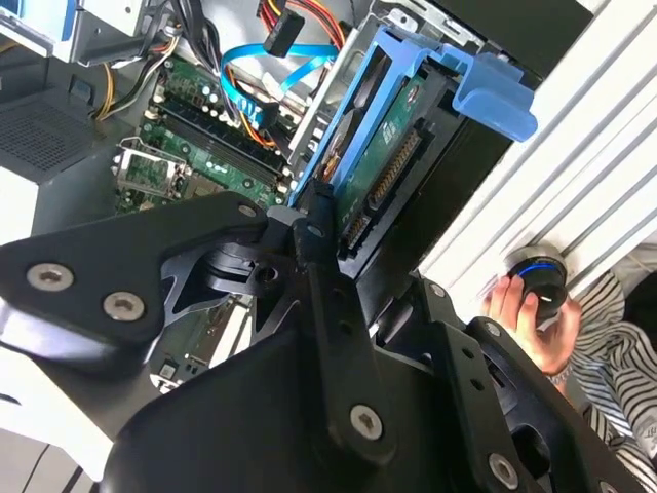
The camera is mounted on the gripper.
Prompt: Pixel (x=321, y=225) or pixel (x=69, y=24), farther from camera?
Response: My answer is pixel (x=69, y=24).

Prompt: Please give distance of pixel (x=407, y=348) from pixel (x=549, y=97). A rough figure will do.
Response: roughly 15 in

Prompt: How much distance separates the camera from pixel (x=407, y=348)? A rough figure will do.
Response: About 4 in.

